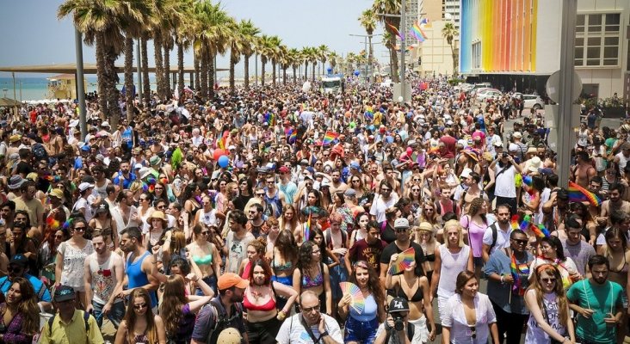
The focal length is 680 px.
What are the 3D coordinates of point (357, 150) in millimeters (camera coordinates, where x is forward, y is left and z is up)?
(16656, -1037, 534)

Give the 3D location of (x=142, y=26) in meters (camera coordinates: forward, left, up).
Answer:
(22.88, 5.77, 4.88)

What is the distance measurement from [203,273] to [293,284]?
1135mm

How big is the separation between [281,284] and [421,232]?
1.81 meters

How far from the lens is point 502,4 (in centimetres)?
7188

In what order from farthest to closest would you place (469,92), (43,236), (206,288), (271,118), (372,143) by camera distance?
(469,92), (271,118), (372,143), (43,236), (206,288)

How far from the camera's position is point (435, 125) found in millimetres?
21312

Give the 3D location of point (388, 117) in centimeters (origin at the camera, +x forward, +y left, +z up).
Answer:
(2728, -293, 218)

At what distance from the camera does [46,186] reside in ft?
38.3

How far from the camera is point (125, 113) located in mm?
31078

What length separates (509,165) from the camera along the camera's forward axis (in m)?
11.1

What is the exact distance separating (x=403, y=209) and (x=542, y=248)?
2545mm

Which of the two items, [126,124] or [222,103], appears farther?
[222,103]

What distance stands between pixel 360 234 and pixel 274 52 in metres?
71.9

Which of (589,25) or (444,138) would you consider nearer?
(444,138)

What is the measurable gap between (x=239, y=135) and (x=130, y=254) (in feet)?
42.1

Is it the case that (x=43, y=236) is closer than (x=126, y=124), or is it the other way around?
(x=43, y=236)

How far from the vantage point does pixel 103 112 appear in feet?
79.2

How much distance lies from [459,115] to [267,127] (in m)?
8.73

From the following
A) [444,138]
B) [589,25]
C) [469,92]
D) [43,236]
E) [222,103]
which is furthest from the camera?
[469,92]

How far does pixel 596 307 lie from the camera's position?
580cm

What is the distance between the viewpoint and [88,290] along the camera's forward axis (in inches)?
273

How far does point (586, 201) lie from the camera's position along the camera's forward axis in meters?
8.88
